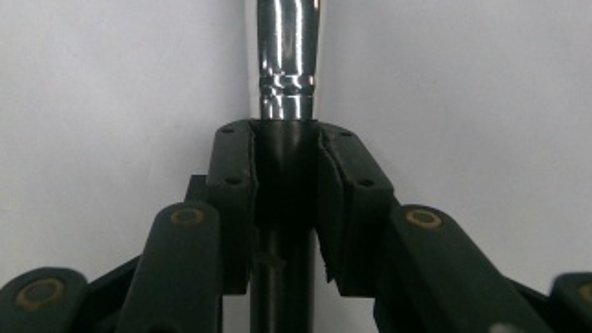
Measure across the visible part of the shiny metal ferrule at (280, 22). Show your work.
Actual size ≈ 1.5 cm
Edge pixels: (247, 22), (318, 22)
Size in pixels = 318 - 247 = 71 px
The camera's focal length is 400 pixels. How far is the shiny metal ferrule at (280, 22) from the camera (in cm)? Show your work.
Distance = focal length · actual size / size in pixels = 400 · 1.5 / 71 = 8.5 cm
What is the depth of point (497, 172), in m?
0.11
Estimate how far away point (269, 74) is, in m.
0.08
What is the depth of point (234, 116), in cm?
10.9
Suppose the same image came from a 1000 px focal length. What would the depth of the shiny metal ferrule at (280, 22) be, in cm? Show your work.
Distance = focal length · actual size / size in pixels = 1000 · 1.5 / 71 = 21.1 cm
